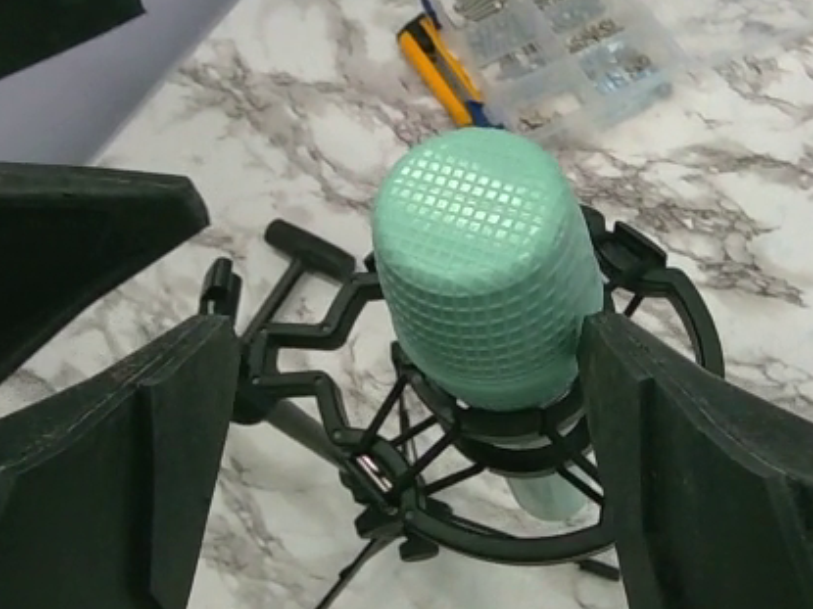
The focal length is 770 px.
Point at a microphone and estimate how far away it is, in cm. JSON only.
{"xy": [486, 267], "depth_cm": 12.9}
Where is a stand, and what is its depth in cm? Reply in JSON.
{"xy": [382, 465], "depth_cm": 18.7}
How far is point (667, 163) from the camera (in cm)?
55.6
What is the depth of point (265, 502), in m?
0.495
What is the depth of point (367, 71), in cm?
65.0
